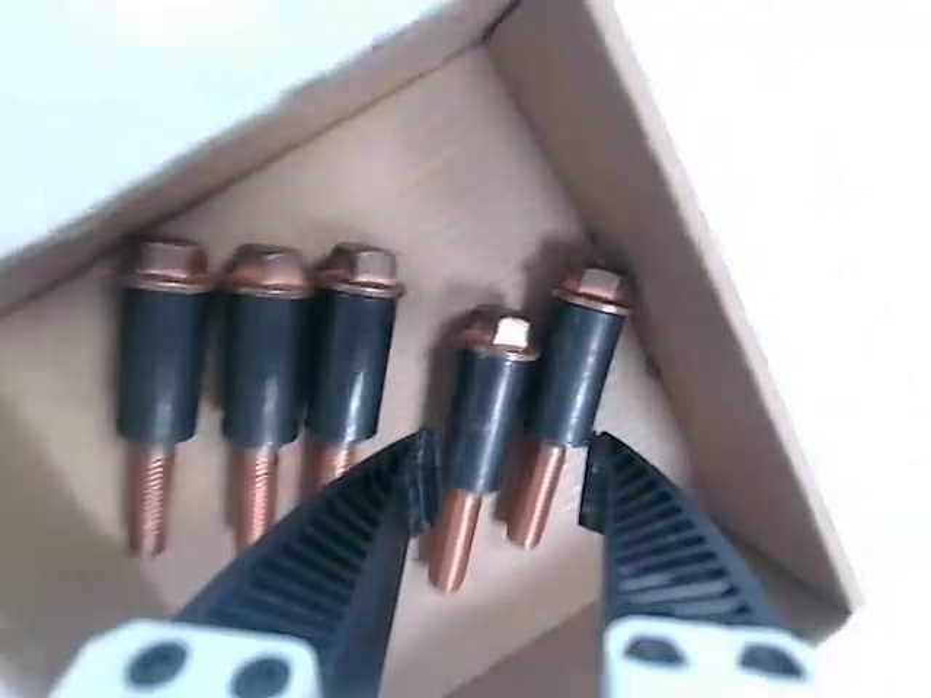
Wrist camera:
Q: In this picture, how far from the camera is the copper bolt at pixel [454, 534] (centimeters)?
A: 16.7 centimeters
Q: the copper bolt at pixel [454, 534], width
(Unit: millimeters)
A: 10 millimeters
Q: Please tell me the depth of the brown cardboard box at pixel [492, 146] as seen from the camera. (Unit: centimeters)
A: 15.6 centimeters
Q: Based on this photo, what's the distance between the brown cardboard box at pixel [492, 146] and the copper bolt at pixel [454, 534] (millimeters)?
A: 96 millimeters
